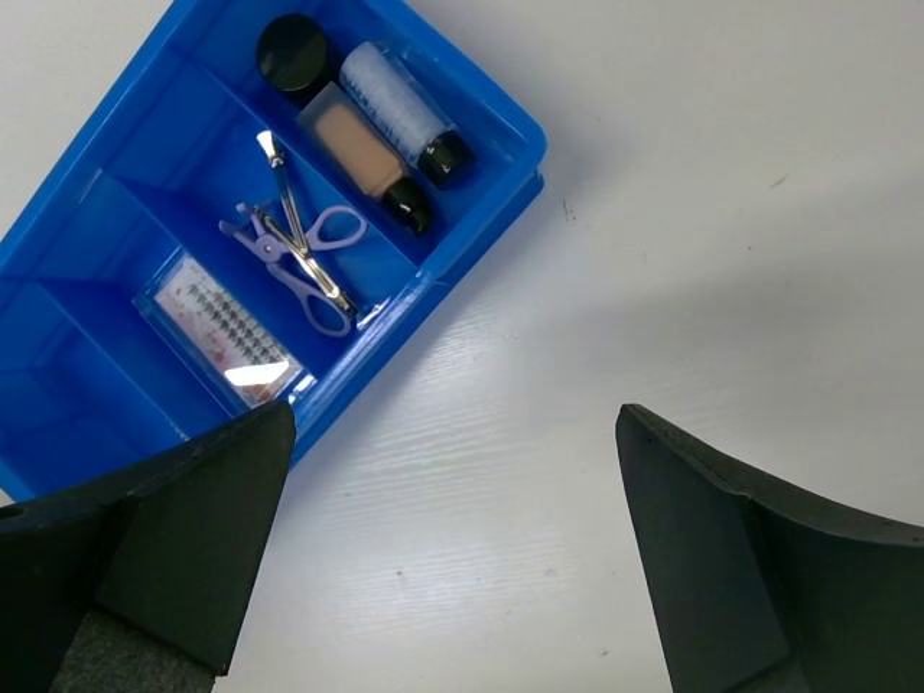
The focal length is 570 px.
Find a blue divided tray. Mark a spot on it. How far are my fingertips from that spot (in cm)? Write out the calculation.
Where the fingertips would meet: pixel (452, 415), depth ~ 14.9 cm
Blue divided tray: pixel (97, 390), depth ~ 39.9 cm
Forward = object depth - fingertip depth = 39.9 - 14.9 = 25.0 cm
Right of the fingertips ~ -26.3 cm
Down from the fingertips ~ 1.5 cm
Total distance = sqrt(forward**2 + right**2 + down**2) = sqrt(25.0**2 + (-26.3)**2 + 1.5**2) = 36.3 cm
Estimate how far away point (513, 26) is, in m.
0.34
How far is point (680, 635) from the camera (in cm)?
10.3
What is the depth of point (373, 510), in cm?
37.4
